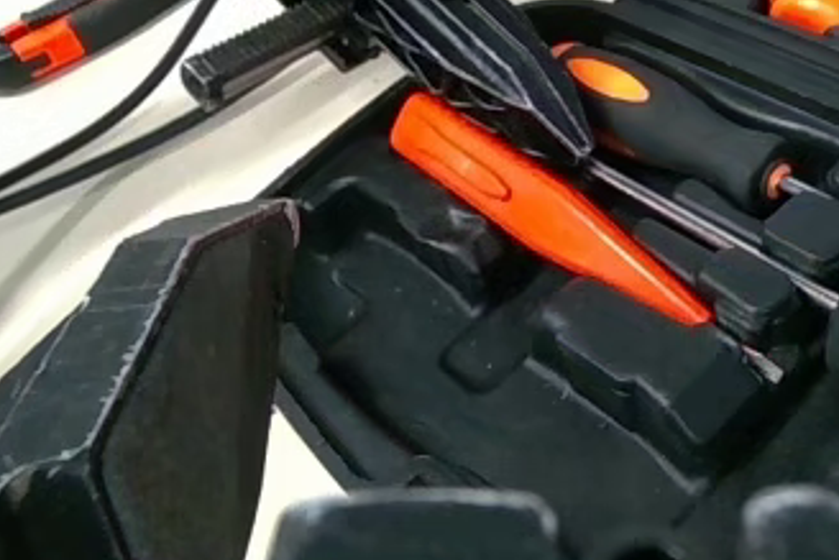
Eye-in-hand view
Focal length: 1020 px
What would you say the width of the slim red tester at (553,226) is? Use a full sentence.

The slim red tester at (553,226) is approximately 19 millimetres in width.

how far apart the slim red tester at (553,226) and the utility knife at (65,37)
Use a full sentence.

Between the slim red tester at (553,226) and the utility knife at (65,37), the distance is 257 millimetres.

